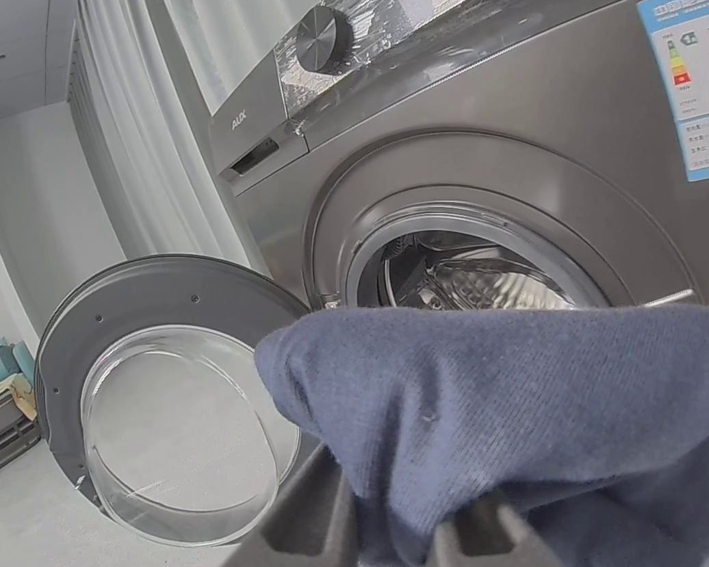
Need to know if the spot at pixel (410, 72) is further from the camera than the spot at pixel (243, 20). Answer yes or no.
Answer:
no
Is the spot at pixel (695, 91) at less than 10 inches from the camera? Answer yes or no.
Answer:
yes
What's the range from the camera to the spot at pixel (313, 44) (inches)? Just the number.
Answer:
10.5
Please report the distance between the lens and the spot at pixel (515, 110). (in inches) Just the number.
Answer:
8.1
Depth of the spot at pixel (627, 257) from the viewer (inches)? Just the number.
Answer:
8.2
